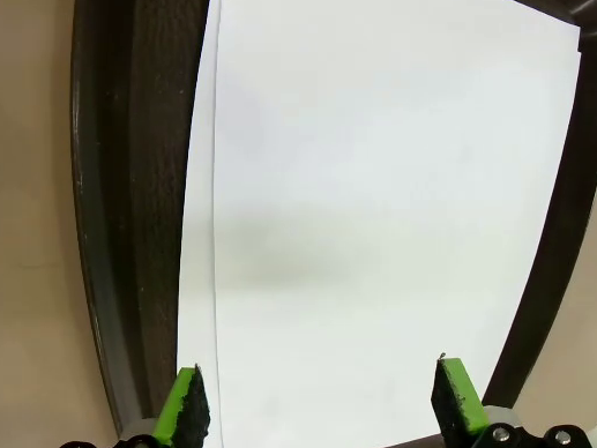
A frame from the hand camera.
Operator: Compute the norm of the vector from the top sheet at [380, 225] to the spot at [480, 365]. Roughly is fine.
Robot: Roughly 171 millimetres in a straight line.
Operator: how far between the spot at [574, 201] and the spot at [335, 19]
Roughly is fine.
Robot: Close to 194 millimetres.
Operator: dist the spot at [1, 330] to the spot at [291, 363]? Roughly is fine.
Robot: Around 158 millimetres.
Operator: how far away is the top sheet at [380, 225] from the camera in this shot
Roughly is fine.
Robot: Approximately 210 millimetres.
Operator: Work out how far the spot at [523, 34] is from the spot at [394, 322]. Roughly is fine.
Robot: About 187 millimetres, straight-line.
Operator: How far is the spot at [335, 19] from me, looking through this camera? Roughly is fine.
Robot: 164 millimetres from the camera.
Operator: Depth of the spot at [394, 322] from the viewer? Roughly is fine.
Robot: It's 240 millimetres away.
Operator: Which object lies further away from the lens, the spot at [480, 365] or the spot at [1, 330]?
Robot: The farther one is the spot at [480, 365].
